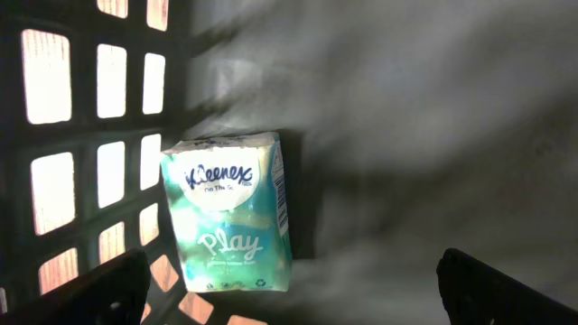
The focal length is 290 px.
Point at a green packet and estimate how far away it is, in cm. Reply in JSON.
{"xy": [223, 176], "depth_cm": 12.8}
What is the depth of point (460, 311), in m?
0.081
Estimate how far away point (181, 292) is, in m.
0.152
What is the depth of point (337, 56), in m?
0.140
